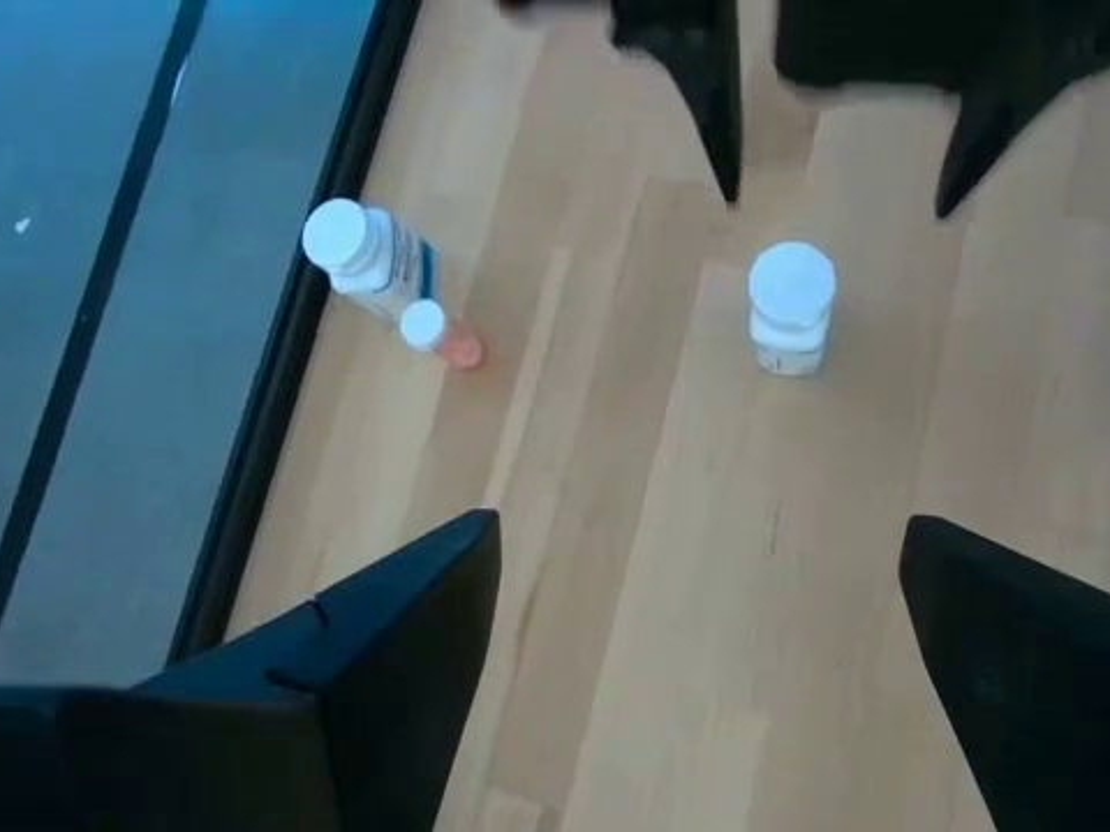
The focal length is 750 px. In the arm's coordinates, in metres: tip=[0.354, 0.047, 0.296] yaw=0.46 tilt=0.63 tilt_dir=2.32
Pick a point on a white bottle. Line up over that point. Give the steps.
White bottle: pixel (375, 257)
Going straight down, the gripper lands at: (778, 600)
Gap right in the image ≈ -0.206 m
Gap up in the image ≈ 0.185 m
Image right, in the arm's axes = (cos(yaw), sin(yaw)) = (cos(0.46), sin(0.46)) = (0.896, 0.444)
Image up, in the arm's axes = (-sin(yaw), cos(yaw)) = (-0.444, 0.896)
Move = gap right × image right + gap up × image up = -0.206 × (0.896, 0.444) + 0.185 × (-0.444, 0.896) = (-0.267, 0.074) m
Goal = tip + move = (0.354, 0.047) + (-0.267, 0.074) = (0.087, 0.121) m
Distance to move = √((-0.267)² + 0.074²) = 0.277 m
Already lined up (within 0.02 m)? 0.277 ≥ 0.02, so no
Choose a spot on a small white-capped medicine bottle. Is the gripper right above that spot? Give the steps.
Small white-capped medicine bottle: pixel (792, 278)
Going straight down, the gripper lands at: (778, 600)
Gap right in the image ≈ 0.017 m
Gap up in the image ≈ 0.141 m
Image right, in the arm's axes = (cos(yaw), sin(yaw)) = (cos(0.46), sin(0.46)) = (0.896, 0.444)
Image up, in the arm's axes = (-sin(yaw), cos(yaw)) = (-0.444, 0.896)
Move = gap right × image right + gap up × image up = 0.017 × (0.896, 0.444) + 0.141 × (-0.444, 0.896) = (-0.047, 0.134) m
Goal = tip + move = (0.354, 0.047) + (-0.047, 0.134) = (0.307, 0.181) m
Distance to move = √((-0.047)² + 0.134²) = 0.142 m
Lined up (within 0.02 m)? 0.142 ≥ 0.02, so no
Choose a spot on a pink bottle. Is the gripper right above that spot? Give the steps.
Pink bottle: pixel (440, 336)
Going straight down, the gripper lands at: (778, 600)
Gap right in the image ≈ -0.170 m
Gap up in the image ≈ 0.140 m
Image right, in the arm's axes = (cos(yaw), sin(yaw)) = (cos(0.46), sin(0.46)) = (0.896, 0.444)
Image up, in the arm's axes = (-sin(yaw), cos(yaw)) = (-0.444, 0.896)
Move = gap right × image right + gap up × image up = -0.170 × (0.896, 0.444) + 0.140 × (-0.444, 0.896) = (-0.214, 0.050) m
Goal = tip + move = (0.354, 0.047) + (-0.214, 0.050) = (0.140, 0.097) m
Distance to move = √((-0.214)² + 0.050²) = 0.220 m
Lined up (within 0.02 m)? 0.220 ≥ 0.02, so no
